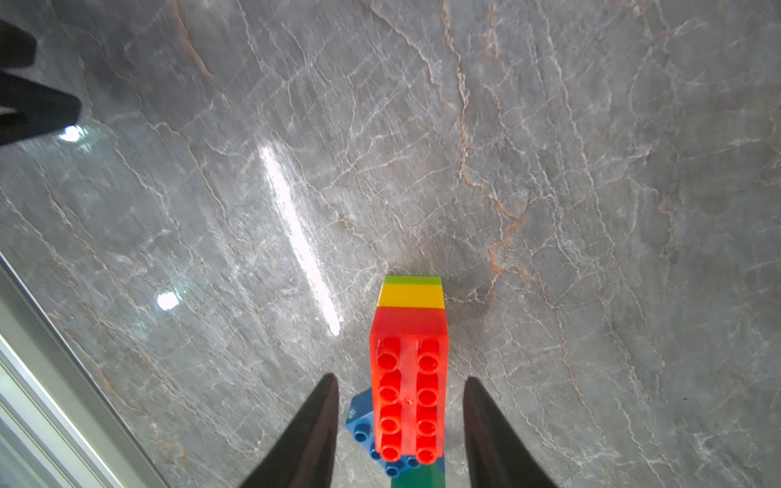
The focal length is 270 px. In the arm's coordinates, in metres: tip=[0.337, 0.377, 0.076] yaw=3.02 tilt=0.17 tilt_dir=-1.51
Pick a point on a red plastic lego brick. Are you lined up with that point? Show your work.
Red plastic lego brick: at (408, 338)
Spot straight below the gripper: (400, 359)
Gap right in the picture ~ 0.003 m
Gap up in the picture ~ 0.008 m
Picture right, in the arm's axes = (cos(yaw), sin(yaw)) = (cos(3.02), sin(3.02)) = (-0.993, 0.121)
Picture up, in the arm's axes = (-sin(yaw), cos(yaw)) = (-0.121, -0.993)
Move = gap right * picture right + gap up * picture up = 0.003 * (-0.993, 0.121) + 0.008 * (-0.121, -0.993) = (-0.004, -0.008) m
Target = tip + move = (0.337, 0.377) + (-0.004, -0.008) = (0.333, 0.369) m
Length of the move = sqrt((-0.004)**2 + (-0.008)**2) = 0.009 m
Lined up (within 0.02 m)? 0.009 < 0.02, so yes
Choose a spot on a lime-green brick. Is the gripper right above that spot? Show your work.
Lime-green brick: at (400, 280)
Spot straight below the gripper: (400, 359)
Gap right in the picture ~ -0.001 m
Gap up in the picture ~ 0.012 m
Picture right, in the arm's axes = (cos(yaw), sin(yaw)) = (cos(3.02), sin(3.02)) = (-0.993, 0.121)
Picture up, in the arm's axes = (-sin(yaw), cos(yaw)) = (-0.121, -0.993)
Move = gap right * picture right + gap up * picture up = -0.001 * (-0.993, 0.121) + 0.012 * (-0.121, -0.993) = (0.000, -0.012) m
Target = tip + move = (0.337, 0.377) + (0.000, -0.012) = (0.337, 0.365) m
Length of the move = sqrt(0.000**2 + (-0.012)**2) = 0.012 m
Lined up (within 0.02 m)? 0.012 < 0.02, so yes
